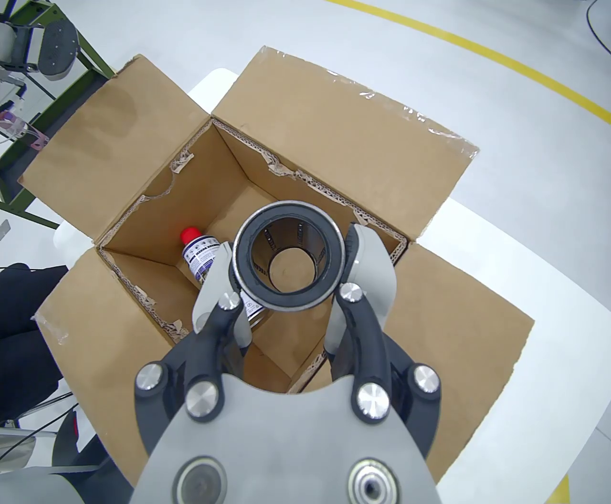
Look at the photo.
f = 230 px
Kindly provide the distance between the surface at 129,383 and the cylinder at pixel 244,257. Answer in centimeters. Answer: 23.6 centimeters
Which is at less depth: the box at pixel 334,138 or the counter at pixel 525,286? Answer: the box
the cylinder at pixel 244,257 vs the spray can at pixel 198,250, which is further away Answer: the spray can
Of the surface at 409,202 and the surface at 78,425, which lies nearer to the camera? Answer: the surface at 409,202
